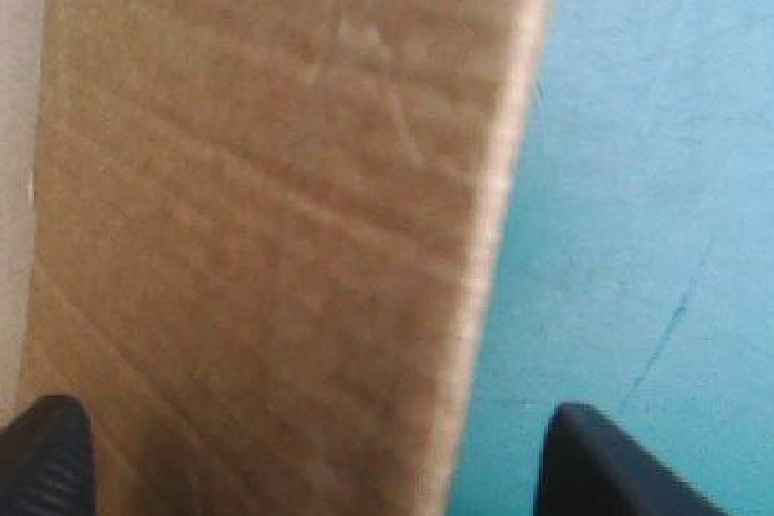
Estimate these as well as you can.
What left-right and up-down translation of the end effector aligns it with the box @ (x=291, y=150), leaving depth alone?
left by 0.3 centimetres / up by 4.4 centimetres
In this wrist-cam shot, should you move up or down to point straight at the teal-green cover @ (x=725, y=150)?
up
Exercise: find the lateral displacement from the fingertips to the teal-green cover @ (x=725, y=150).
right by 7.7 centimetres
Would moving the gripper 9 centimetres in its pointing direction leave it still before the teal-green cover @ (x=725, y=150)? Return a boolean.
false
